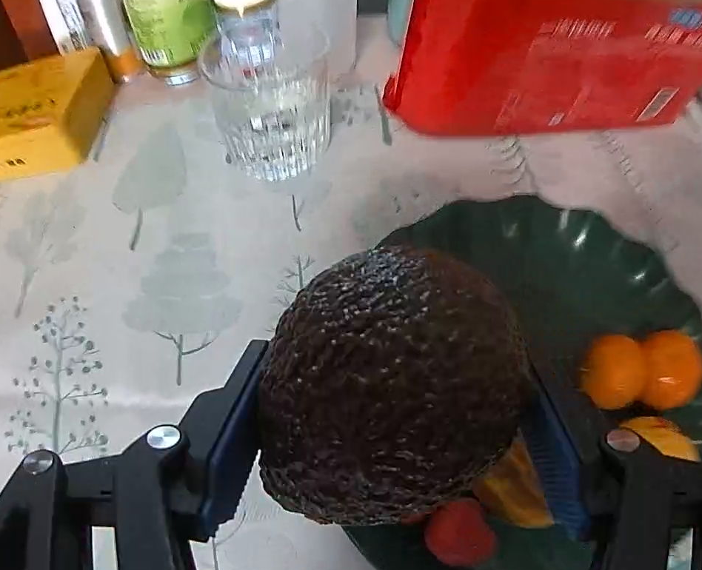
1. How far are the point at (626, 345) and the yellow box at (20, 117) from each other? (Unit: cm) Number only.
44.7
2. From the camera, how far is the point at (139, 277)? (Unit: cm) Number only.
27.0
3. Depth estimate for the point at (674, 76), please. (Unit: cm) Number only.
25.7
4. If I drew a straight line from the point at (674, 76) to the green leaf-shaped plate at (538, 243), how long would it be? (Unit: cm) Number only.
18.6
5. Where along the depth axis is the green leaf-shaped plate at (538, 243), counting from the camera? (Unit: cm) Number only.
26.1
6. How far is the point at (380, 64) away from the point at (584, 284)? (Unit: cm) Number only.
24.9
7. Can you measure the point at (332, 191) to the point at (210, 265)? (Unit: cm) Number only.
9.4
